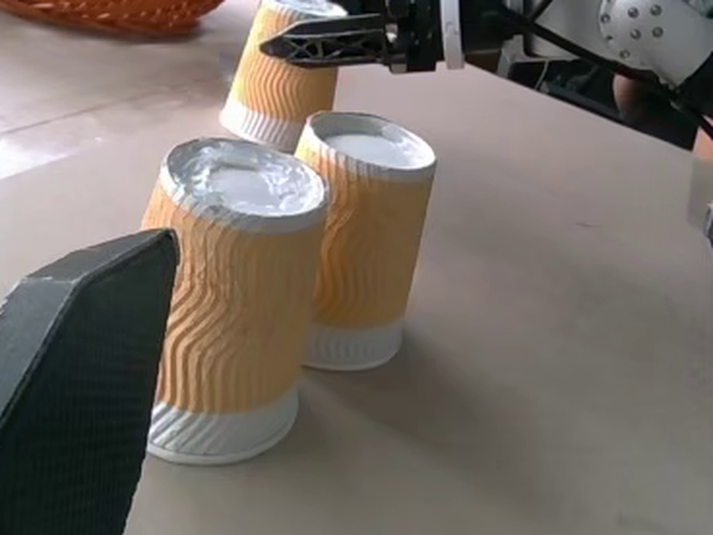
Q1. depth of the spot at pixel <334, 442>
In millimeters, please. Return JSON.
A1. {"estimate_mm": 267}

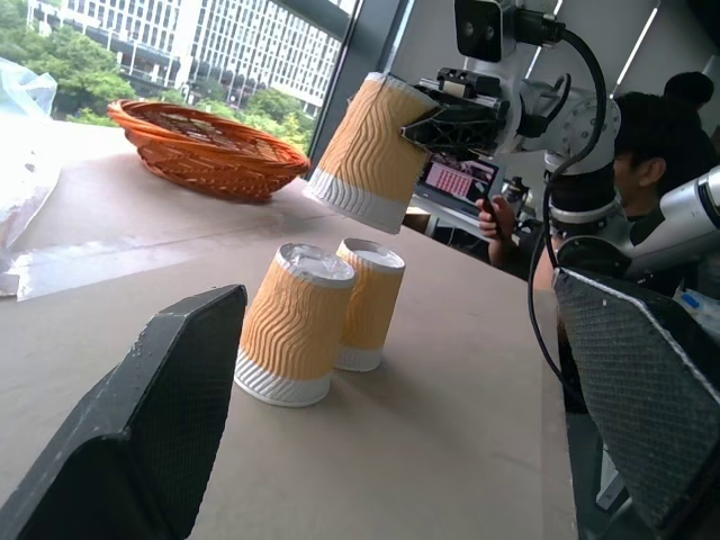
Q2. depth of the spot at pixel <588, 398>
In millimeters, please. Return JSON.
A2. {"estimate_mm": 88}

